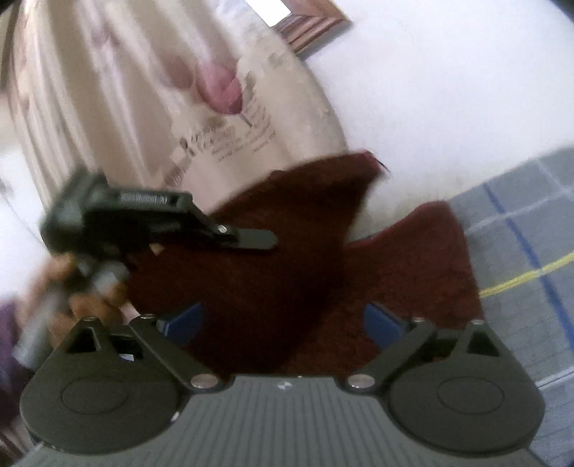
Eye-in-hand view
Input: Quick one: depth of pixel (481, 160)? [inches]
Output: approximately 12.2 inches
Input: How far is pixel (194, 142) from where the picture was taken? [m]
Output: approximately 0.430 meters
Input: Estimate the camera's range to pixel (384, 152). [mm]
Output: approximately 386 millimeters
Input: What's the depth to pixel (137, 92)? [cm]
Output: approximately 50.6 centimeters
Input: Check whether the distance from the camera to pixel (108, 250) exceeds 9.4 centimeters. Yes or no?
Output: yes
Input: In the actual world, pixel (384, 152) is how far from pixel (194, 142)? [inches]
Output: approximately 12.5 inches
